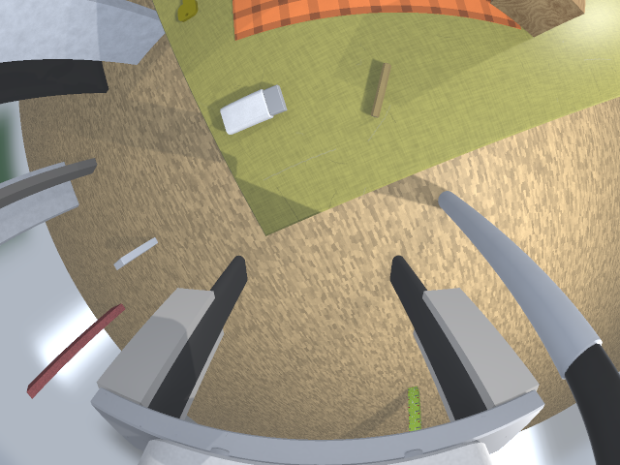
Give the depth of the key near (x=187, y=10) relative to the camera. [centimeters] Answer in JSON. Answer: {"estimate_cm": 13.6}
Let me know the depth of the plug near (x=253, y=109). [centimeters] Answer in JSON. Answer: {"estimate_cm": 16.0}
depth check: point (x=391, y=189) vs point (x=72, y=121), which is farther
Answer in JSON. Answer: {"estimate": "point (x=72, y=121)"}
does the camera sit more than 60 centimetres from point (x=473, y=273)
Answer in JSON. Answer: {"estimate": true}
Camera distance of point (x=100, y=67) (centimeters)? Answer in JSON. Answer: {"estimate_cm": 103.0}
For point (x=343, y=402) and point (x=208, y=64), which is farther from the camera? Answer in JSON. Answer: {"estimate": "point (x=343, y=402)"}
